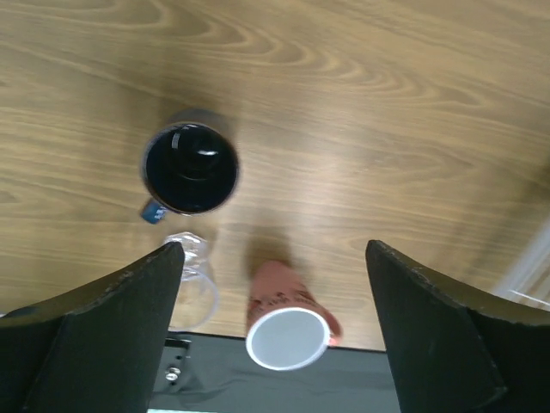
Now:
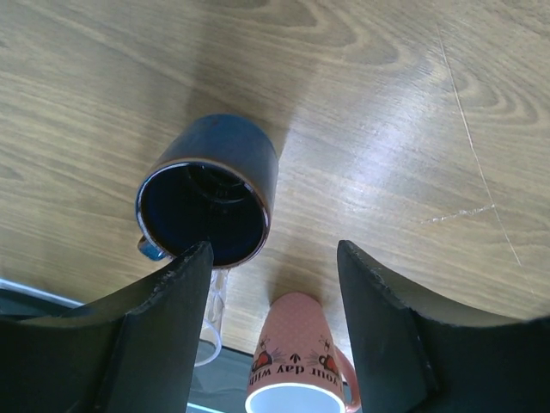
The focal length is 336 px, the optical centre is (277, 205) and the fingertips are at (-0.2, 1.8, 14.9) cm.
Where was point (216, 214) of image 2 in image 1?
[193, 183]
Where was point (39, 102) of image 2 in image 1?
[35, 128]
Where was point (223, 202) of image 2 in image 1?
[195, 179]
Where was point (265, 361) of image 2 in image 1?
[257, 304]
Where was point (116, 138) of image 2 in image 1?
[102, 148]
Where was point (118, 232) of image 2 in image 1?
[108, 236]
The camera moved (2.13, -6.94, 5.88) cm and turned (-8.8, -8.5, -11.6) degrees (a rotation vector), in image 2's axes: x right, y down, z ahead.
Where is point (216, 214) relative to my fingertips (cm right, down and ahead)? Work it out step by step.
Same point in image 1: (193, 183)
Lens distortion: small
Without the rotation = (193, 183) rotated by (8.8, 8.5, 11.6) degrees = (254, 120)
Disparity in y = 120 - 214 = -94 px
Pixels from centre = 120 - 205 = -85 px
Depth = (focal length * move down - pixels from centre * move ahead) / disparity = (336 * (-6.94) - (-85) * 5.88) / (-94) = (-2331.84 - (-499.8)) / (-94) = -1832.04 / (-94) = 19.5 cm
Right of the camera = (x - centre x) * depth / focal length = (216 - 277) * 19.5 / 336 = -3.5 cm
Down from the camera = (y - centre y) * depth / focal length = (214 - 205) * 19.5 / 336 = 0.5 cm
Offset = (right, down, depth) - fingertips = (-3.5, 0.5, 19.5) - (-0.2, 1.8, 14.9) = (-3.3, -1.3, 4.6) cm
Between the fingers? no
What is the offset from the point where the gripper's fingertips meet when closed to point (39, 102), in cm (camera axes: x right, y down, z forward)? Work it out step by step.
Same point in image 1: (35, 128)
Lens distortion: small
Without the rotation = (35, 128) rotated by (8.8, 8.5, 11.6) degrees = (117, 39)
Disparity in x = 117 - 39 = 78 px
Pixels from centre = 117 - 277 = -160 px
Depth = (focal length * move right - pixels from centre * move ahead) / disparity = (336 * 2.13 - (-160) * 5.88) / 78 = (715.68 - (-940.8)) / 78 = 1656.48 / 78 = 21.2 cm
Right of the camera: about -15.2 cm
Down from the camera: about -6.6 cm
Offset = (right, down, depth) - fingertips = (-15.2, -6.6, 21.2) - (-0.2, 1.8, 14.9) = (-15.0, -8.4, 6.3) cm
Between the fingers? no
